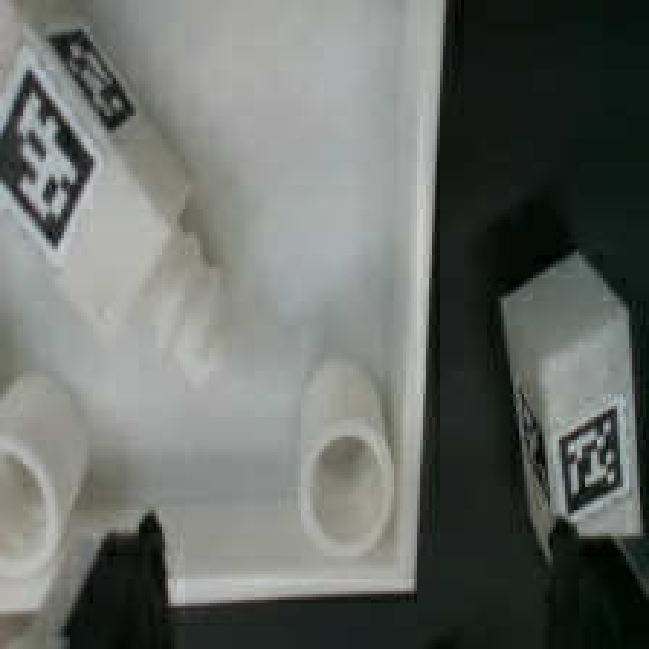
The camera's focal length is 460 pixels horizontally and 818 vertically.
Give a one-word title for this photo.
Assembly
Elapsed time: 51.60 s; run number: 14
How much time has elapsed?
51.60 s
What's the camera's distance to the white leg at pixel x=111, y=181 (meters)?
0.131
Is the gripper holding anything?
No, its jaws look open with nothing clearly gripped between them.
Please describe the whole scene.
A white, shallow piece with raised edges and two hollow round sockets rests on a black surface. A white block with a threaded end and black-and-white square markers lies over it, and another marked white block is on the black surface to the right. Dark gripper tips show at the bottom of the view.
Could you estimate how far the spot at x=633, y=352 is from the camera (meters)?
0.189
Please determine how far apart the spot at x=186, y=204 and the white leg at pixel x=111, y=181 are. Report lengths in meters.
0.036
How far does the spot at x=569, y=221 lie from the point of view of this shot (meters)?
0.174
